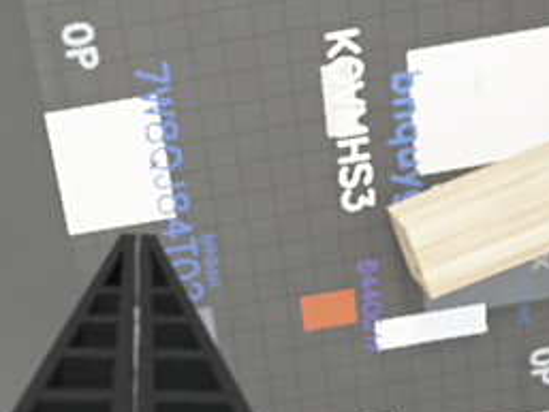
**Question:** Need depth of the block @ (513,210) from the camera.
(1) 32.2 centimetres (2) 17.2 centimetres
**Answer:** 1

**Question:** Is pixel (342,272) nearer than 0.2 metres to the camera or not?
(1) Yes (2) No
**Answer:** 2

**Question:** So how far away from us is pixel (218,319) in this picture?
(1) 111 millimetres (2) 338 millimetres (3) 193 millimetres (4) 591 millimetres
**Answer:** 2

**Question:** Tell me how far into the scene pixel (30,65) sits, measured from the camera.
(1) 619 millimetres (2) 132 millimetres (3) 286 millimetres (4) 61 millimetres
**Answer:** 3

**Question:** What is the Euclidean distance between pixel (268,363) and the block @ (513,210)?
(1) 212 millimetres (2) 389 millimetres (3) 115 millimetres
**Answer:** 3

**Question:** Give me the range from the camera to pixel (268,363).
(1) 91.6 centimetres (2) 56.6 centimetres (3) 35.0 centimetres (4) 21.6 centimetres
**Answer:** 3

